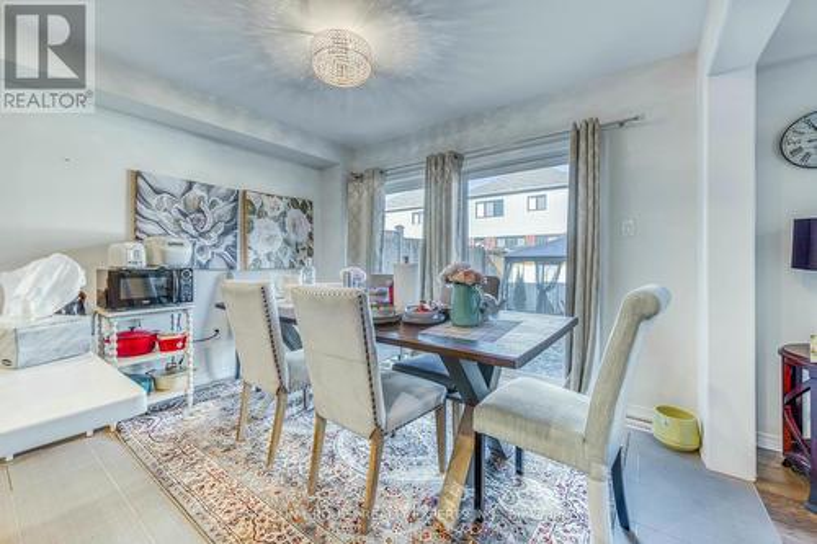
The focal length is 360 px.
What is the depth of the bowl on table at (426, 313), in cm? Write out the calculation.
Opposite edges: (401, 314), (446, 314)
True size ≈ 24.3 cm
Size in pixels = 446 − 401 = 45 px
Depth = focal length × true size / size in pixels = 360 × 24.3 / 45 = 194.4 cm
